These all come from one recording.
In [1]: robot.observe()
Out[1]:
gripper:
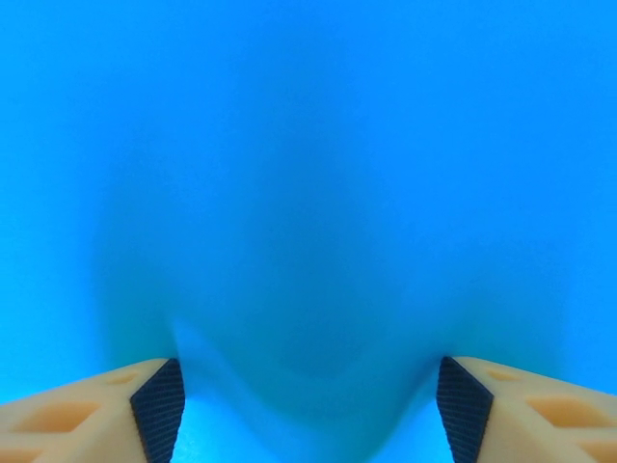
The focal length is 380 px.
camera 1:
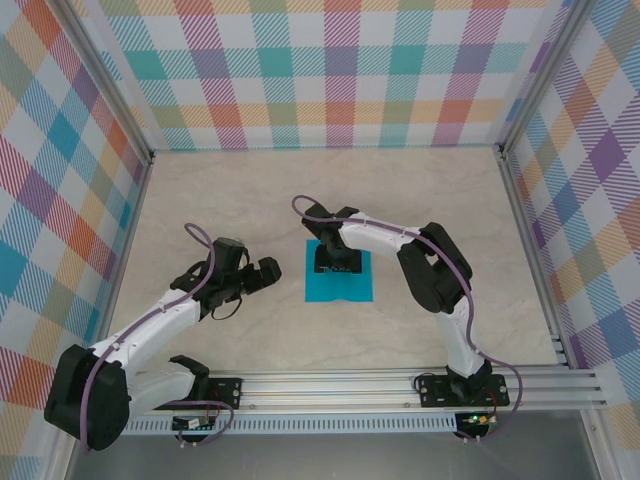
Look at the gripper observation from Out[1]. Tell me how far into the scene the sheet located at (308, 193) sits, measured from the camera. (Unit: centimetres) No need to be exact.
It's about 8 cm away.
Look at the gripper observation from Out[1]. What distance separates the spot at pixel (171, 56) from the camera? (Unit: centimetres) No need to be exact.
Roughly 7 cm from the viewpoint.
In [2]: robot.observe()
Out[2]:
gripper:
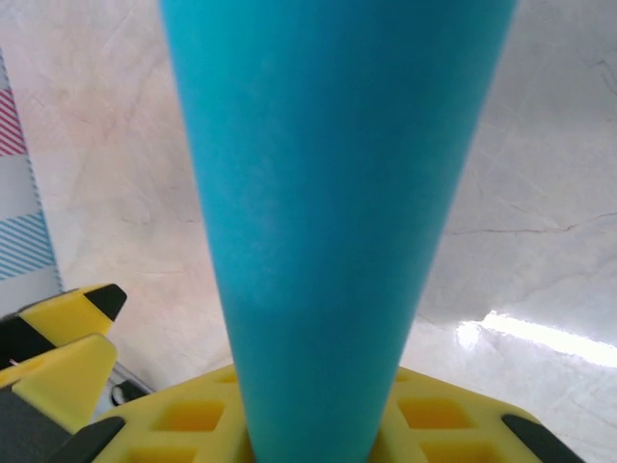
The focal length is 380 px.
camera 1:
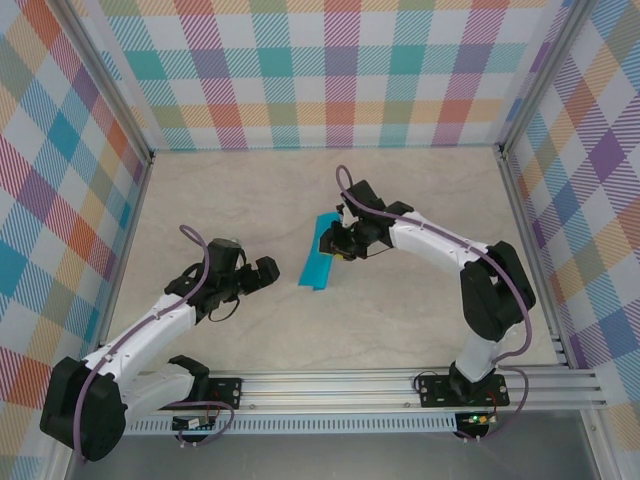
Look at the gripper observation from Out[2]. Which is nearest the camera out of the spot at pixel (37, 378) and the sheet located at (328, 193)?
The sheet located at (328, 193) is closer to the camera.
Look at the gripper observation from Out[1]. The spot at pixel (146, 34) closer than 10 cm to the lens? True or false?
True.
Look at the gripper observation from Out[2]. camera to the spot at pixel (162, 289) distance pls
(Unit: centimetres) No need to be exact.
37 cm, roughly.
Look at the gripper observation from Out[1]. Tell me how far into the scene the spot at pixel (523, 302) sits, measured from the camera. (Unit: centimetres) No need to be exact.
9 cm or so.
